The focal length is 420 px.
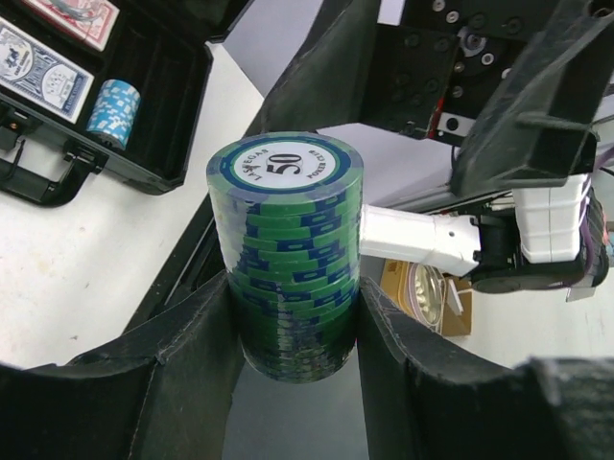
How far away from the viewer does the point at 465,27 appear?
0.605 feet

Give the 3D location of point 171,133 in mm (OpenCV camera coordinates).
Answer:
(-160, -114, 493)

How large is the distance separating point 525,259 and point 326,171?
17.30 inches

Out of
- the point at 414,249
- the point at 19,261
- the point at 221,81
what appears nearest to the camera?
the point at 19,261

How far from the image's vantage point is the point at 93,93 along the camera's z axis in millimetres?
432

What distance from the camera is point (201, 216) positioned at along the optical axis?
54.1 centimetres

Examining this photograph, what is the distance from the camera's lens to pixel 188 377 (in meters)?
0.085

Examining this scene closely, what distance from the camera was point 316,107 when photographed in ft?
0.591

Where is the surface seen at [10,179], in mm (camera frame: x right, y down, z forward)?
(-255, -43, 357)

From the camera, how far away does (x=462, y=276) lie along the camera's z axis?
51.1 centimetres

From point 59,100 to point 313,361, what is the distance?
40.1 centimetres

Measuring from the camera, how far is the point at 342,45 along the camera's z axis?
0.178 meters

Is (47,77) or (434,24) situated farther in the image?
(47,77)

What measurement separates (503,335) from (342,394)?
1687 mm

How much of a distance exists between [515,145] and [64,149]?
389 mm

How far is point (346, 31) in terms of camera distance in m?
0.176

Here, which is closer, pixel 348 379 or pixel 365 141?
pixel 348 379

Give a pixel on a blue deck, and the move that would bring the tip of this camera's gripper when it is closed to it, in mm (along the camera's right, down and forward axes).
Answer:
(28, 67), offset (-255, -169, 236)
